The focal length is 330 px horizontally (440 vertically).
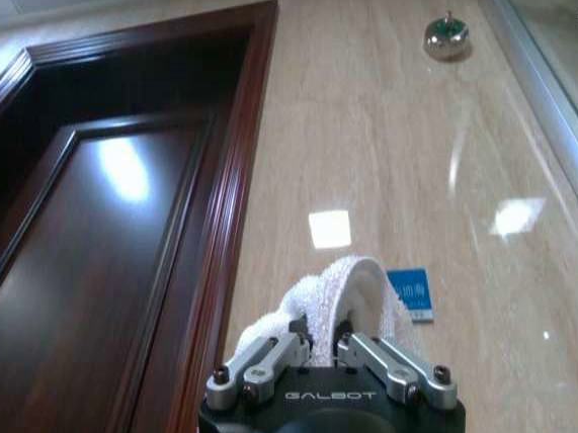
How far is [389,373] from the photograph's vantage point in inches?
5.20

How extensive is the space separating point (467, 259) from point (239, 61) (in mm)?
721

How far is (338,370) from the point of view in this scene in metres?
0.145

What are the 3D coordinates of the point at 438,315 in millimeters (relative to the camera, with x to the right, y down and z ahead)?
(193, 95, 415)

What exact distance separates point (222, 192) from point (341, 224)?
0.215 m

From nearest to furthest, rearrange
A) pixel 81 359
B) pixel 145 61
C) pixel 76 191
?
pixel 81 359
pixel 76 191
pixel 145 61

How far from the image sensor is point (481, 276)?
430mm

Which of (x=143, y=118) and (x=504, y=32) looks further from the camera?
(x=143, y=118)

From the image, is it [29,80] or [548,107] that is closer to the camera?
[548,107]

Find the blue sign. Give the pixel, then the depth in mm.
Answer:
[413, 295], 434 mm

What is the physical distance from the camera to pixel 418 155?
0.561 metres

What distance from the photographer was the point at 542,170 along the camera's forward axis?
1.631 feet

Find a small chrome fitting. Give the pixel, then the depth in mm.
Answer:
[446,35], 675 mm

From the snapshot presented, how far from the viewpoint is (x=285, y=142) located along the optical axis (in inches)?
25.28

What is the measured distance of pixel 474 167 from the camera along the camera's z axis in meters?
0.524

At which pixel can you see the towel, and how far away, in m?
[350, 293], 0.190 m

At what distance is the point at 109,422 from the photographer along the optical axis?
53.5cm

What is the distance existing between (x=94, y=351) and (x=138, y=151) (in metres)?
0.436

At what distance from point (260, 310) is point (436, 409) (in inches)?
14.34

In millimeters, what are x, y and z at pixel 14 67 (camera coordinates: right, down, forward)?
(-817, -333, 1014)
